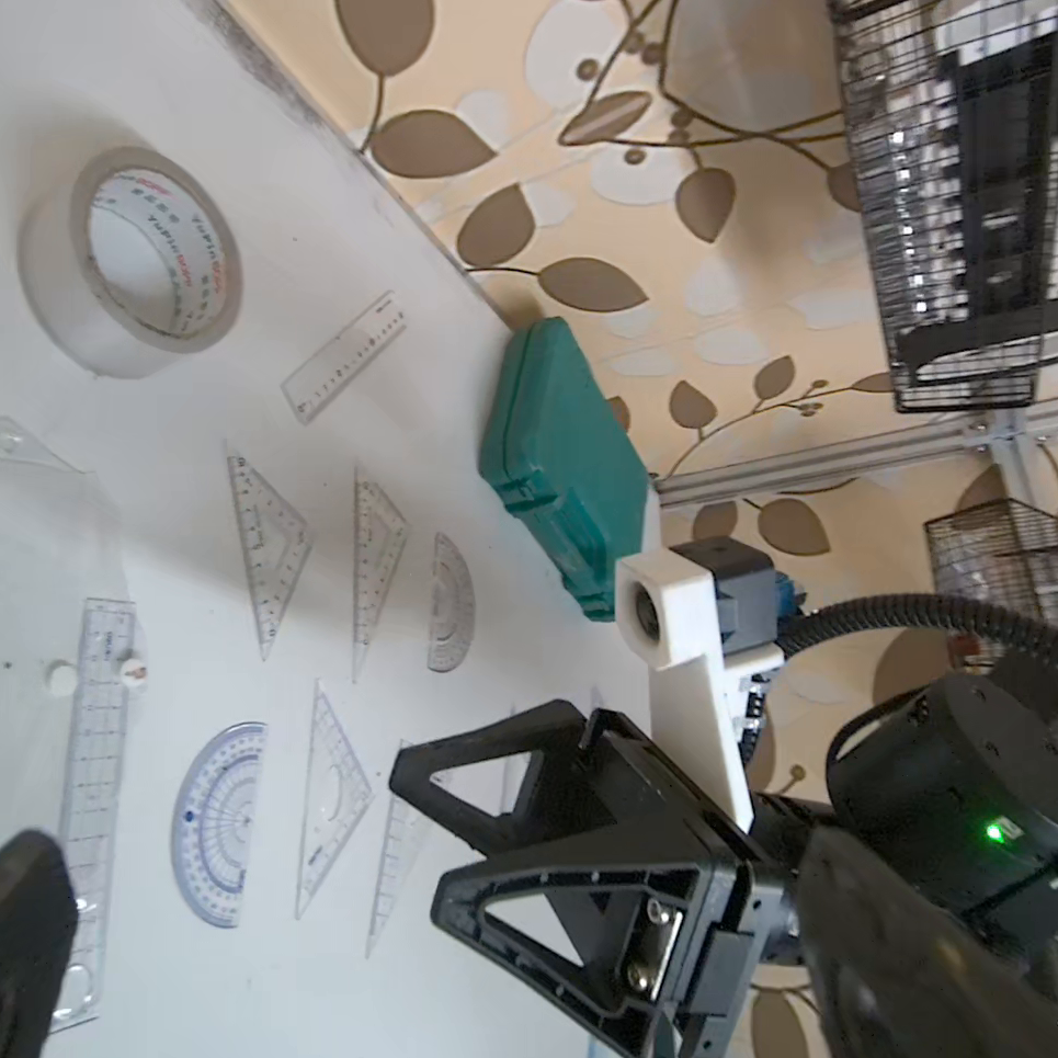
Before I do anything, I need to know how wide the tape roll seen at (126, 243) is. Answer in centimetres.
About 10.3 centimetres.
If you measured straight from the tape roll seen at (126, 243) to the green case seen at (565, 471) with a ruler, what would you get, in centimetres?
Estimated: 40.6 centimetres.
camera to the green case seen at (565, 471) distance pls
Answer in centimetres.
Somewhere near 65.9 centimetres.
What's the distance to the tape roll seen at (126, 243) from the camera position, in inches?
Somewhere near 15.5 inches.
